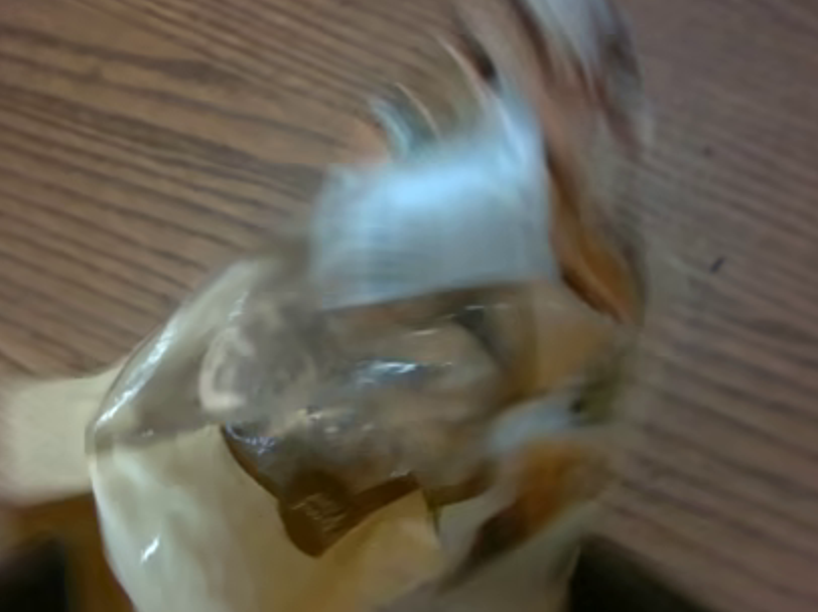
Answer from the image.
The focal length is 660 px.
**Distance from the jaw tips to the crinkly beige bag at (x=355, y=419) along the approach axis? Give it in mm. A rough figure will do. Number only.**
98

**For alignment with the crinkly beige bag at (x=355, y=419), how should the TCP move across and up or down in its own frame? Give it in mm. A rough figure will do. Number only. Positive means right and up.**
+11, -37

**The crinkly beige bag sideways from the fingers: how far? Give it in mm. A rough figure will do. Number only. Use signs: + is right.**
+11

